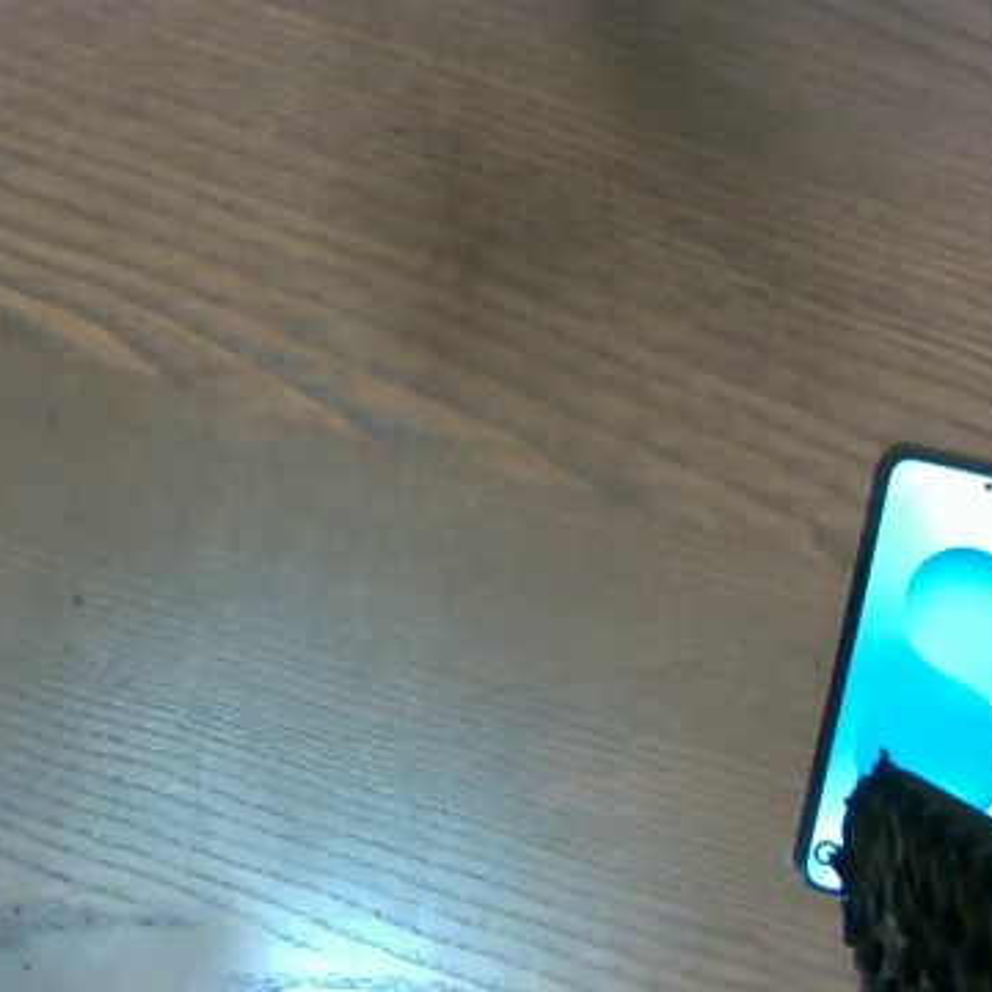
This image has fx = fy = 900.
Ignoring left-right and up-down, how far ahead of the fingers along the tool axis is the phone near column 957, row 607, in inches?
7.7
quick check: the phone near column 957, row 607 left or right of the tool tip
right
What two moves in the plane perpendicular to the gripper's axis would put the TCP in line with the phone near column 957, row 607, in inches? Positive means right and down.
7.5, 4.0
